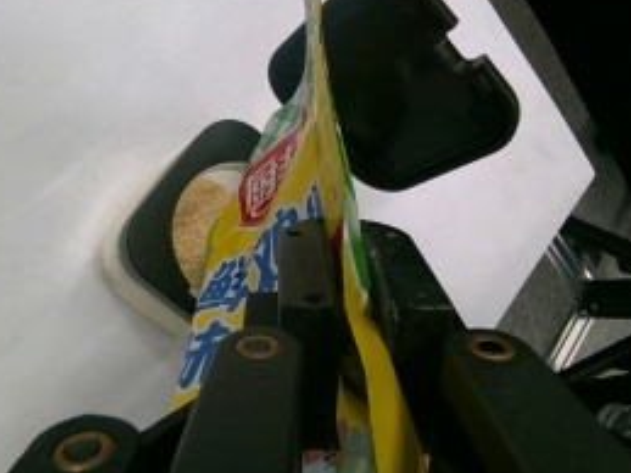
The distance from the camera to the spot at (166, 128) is 27 cm.
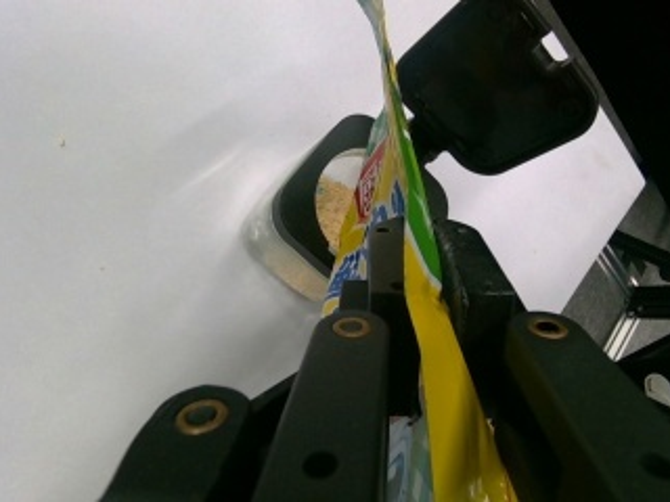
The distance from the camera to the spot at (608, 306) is 137 cm.
